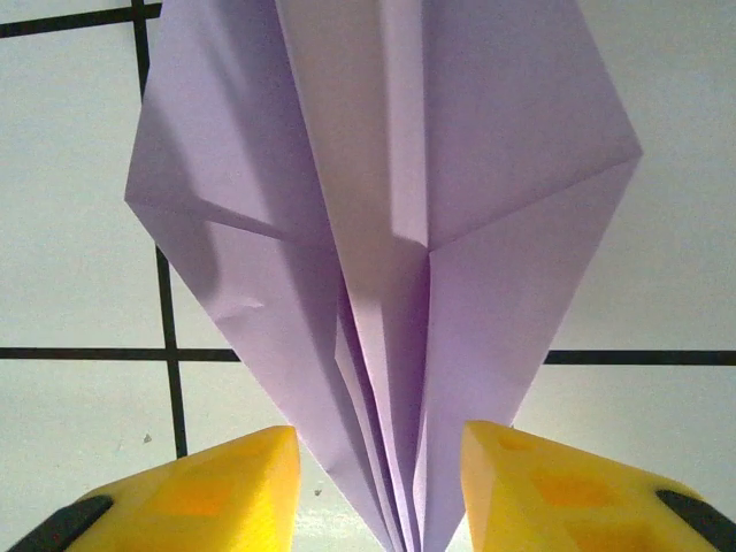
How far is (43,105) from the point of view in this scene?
0.448ft

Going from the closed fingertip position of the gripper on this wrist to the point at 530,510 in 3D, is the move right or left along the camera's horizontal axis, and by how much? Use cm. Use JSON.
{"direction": "right", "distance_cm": 1.9}

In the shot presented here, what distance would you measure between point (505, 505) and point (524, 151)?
3.06 inches

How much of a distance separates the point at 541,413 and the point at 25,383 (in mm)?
165

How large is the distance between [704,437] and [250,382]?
12.5 centimetres

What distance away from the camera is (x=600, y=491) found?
6.6 centimetres

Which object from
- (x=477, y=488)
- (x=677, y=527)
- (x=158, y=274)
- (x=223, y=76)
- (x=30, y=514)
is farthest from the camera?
(x=30, y=514)

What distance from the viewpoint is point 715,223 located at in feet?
0.362

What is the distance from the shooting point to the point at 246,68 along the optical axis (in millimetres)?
108

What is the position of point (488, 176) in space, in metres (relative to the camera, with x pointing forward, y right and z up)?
(0.108, 0.029, 0.025)

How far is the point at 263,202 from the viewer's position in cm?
11.0

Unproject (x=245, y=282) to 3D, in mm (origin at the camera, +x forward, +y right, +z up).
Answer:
(111, -30, 0)

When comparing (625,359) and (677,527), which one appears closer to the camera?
(677,527)

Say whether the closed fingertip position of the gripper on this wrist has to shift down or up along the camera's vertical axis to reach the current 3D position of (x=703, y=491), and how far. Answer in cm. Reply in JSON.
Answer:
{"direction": "down", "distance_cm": 2.1}

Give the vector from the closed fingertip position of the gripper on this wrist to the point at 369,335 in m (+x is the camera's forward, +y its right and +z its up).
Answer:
(0.014, -0.002, 0.022)

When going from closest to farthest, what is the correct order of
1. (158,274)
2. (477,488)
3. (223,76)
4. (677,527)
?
(677,527) → (477,488) → (223,76) → (158,274)

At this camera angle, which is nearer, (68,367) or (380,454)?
(380,454)

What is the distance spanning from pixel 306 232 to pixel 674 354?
9.9 cm

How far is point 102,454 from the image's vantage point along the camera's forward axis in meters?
0.150

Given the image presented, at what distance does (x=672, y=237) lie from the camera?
11.2cm

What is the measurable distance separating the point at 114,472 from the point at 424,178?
0.452 feet

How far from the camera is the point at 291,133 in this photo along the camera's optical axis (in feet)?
0.364

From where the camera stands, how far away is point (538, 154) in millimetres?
107

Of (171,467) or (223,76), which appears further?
(223,76)

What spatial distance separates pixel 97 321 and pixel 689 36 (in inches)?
7.10

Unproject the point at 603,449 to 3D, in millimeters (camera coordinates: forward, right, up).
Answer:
(122, 64, -46)

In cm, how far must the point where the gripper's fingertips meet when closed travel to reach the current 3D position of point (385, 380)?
1.9
